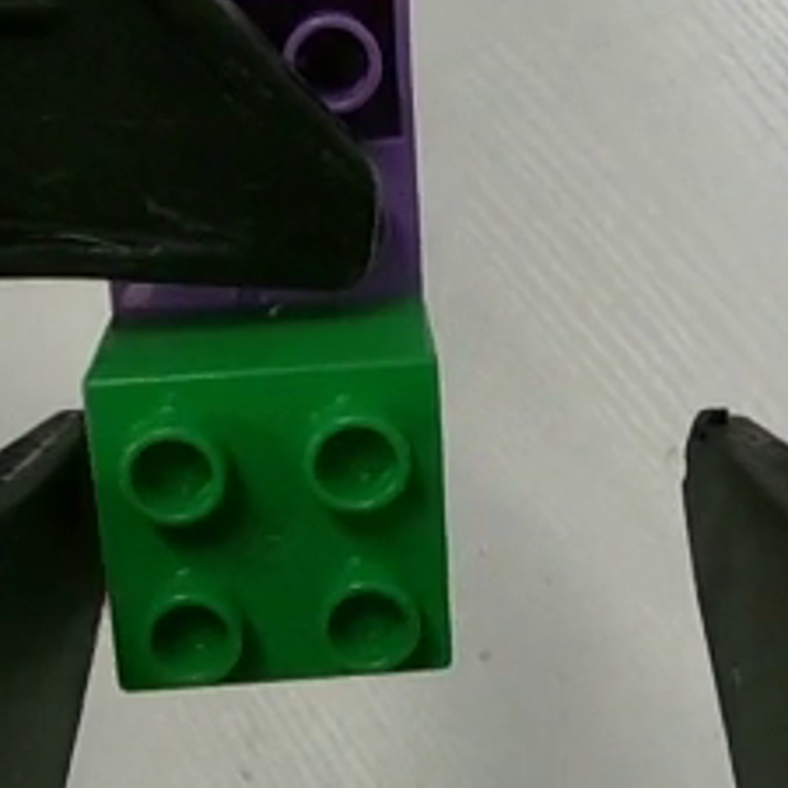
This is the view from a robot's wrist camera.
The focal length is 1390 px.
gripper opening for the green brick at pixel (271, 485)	0.029 meters.
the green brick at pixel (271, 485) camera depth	0.120 meters.
